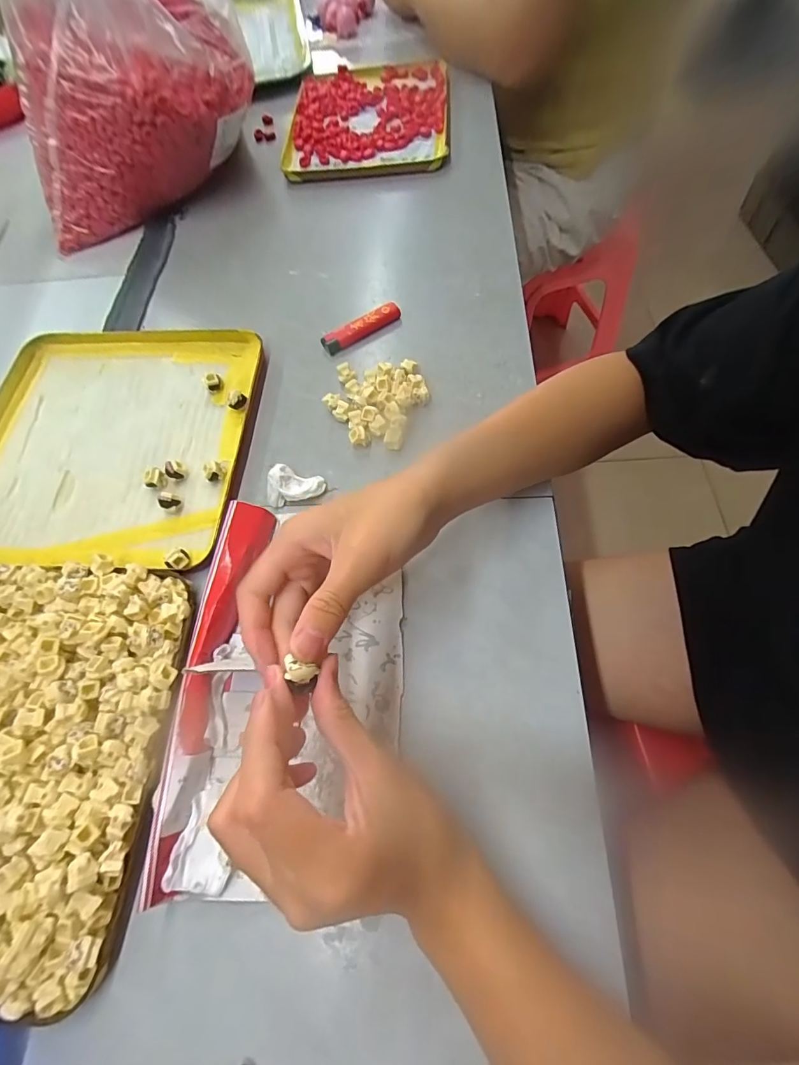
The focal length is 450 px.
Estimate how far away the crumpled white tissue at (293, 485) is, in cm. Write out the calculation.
Endpoints: (266, 486), (327, 486)
Real size ≈ 4.7 cm
Size in pixels = 327 - 266 = 61 px
Depth = focal length × real size / size in pixels = 450 × 4.7 / 61 = 34.7 cm
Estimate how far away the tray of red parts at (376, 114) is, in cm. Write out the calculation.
Endpoints: (289, 127), (449, 116)
Real size ≈ 20.9 cm
Size in pixels = √((449 - 289)² + (127 - 116)²) = 160 px
Depth = focal length × real size / size in pixels = 450 × 20.9 / 160 = 58.8 cm
